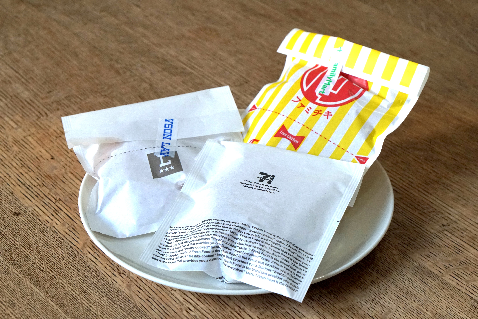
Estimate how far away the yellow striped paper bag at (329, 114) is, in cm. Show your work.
Opposite edges: (277, 48), (419, 95)
True size ≈ 12.8 cm
Size in the image = √((419 − 277)² + (95 − 48)²) = 150 px
Focal length ≈ 1090 px
Depth = focal length × true size / size in the image = 1090 × 12.8 / 150 = 93.0 cm
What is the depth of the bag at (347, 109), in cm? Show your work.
Opposite edges: (278, 47), (419, 95)
True size ≈ 12.7 cm
Size in the image = √((419 − 278)² + (95 − 47)²) = 149 px
Depth = focal length × true size / size in the image = 1090 × 12.7 / 149 = 92.9 cm
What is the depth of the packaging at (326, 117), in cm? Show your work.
Opposite edges: (277, 48), (418, 95)
True size ≈ 12.7 cm
Size in the image = √((418 − 277)² + (95 − 48)²) = 149 px
Depth = focal length × true size / size in the image = 1090 × 12.7 / 149 = 92.9 cm
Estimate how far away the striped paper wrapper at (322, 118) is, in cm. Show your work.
Opposite edges: (277, 50), (418, 96)
True size ≈ 12.7 cm
Size in the image = √((418 − 277)² + (96 − 50)²) = 148 px
Depth = focal length × true size / size in the image = 1090 × 12.7 / 148 = 93.5 cm
